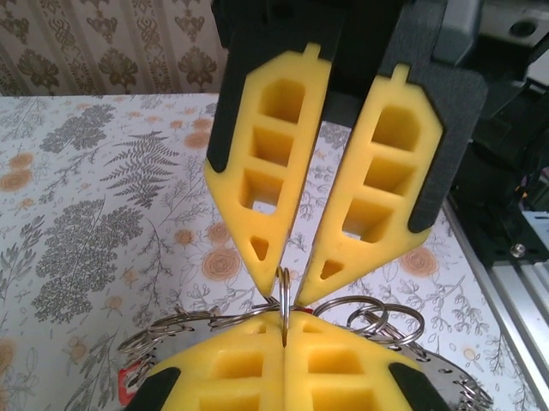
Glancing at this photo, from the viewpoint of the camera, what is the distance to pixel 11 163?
1.467 feet

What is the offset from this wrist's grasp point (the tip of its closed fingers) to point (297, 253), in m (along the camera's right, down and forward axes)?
(0.019, 0.015, 0.258)

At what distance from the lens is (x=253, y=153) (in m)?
0.091

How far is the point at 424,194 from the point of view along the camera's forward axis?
0.267ft

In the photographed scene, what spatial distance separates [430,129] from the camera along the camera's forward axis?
0.080 meters

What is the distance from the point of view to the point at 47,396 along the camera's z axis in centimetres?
25.9

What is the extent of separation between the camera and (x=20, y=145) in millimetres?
474

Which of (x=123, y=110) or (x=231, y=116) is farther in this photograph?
(x=123, y=110)

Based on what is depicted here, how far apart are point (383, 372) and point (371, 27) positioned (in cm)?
8.5

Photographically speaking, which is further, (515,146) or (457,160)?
(515,146)

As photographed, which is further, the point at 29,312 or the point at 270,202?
the point at 29,312

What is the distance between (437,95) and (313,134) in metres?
0.031

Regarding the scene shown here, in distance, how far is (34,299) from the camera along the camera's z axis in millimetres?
314

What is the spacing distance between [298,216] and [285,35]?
0.308 m

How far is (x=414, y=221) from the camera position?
82mm

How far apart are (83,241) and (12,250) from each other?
73 mm

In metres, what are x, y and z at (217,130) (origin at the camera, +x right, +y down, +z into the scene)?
(-0.015, -0.020, 0.086)

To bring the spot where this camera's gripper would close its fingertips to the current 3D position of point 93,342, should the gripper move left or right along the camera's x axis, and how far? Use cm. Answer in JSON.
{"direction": "left", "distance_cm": 16.2}

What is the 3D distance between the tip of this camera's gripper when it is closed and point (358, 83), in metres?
0.082

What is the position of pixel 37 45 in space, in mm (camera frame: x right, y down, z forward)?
(-407, -272, 561)

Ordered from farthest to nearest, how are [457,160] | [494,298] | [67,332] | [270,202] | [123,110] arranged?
[123,110], [494,298], [67,332], [270,202], [457,160]

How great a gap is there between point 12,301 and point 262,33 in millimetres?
362

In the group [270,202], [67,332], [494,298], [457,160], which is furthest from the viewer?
[494,298]

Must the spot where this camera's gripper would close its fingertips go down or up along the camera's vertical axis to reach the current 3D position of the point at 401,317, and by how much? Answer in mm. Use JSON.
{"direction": "down", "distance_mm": 67}

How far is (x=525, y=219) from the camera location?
37.2 centimetres

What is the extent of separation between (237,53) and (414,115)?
47mm

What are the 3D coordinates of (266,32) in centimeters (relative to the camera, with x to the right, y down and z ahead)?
(-0.3, -4.3, 8.3)
